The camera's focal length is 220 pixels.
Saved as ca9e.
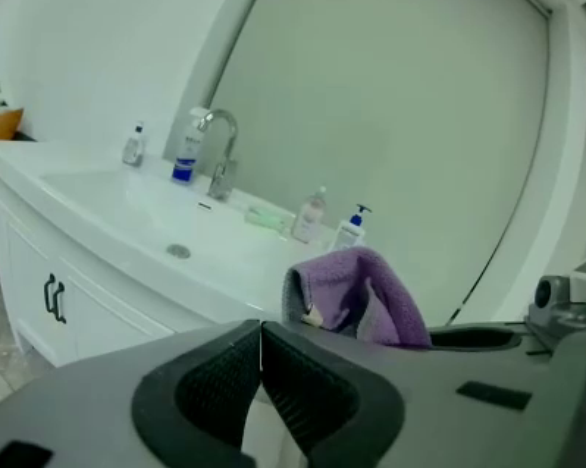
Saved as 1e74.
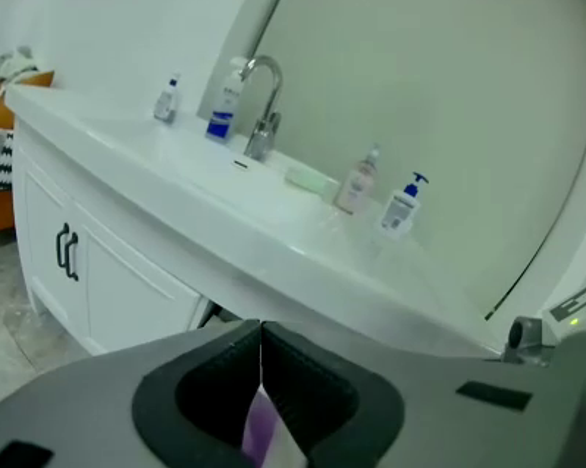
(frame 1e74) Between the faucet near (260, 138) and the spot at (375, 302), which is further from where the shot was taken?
the faucet near (260, 138)

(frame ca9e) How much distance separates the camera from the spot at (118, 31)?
roughly 52.7cm

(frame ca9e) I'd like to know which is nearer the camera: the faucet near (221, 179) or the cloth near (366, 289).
the cloth

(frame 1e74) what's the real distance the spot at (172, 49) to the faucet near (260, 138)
roughly 52.2cm

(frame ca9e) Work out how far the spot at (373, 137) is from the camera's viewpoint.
roughly 81.4cm

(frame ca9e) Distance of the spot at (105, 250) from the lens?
roughly 24.0cm

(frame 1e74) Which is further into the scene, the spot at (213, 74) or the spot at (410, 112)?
the spot at (410, 112)

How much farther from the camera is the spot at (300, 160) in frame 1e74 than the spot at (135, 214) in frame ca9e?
25.4cm

